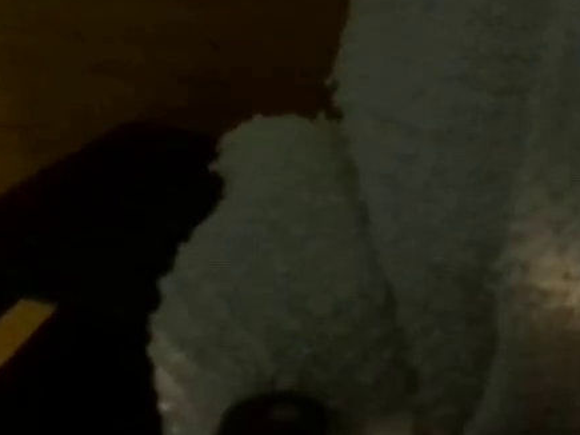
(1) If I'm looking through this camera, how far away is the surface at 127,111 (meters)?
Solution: 0.28 m from the camera.
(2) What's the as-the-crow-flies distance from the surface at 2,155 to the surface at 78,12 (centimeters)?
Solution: I get 4 cm.
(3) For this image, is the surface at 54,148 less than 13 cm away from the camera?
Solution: no
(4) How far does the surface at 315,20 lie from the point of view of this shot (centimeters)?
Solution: Maybe 27 cm.
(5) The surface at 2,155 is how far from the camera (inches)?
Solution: Close to 11 in.
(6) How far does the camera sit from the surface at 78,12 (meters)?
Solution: It's roughly 0.28 m from the lens.
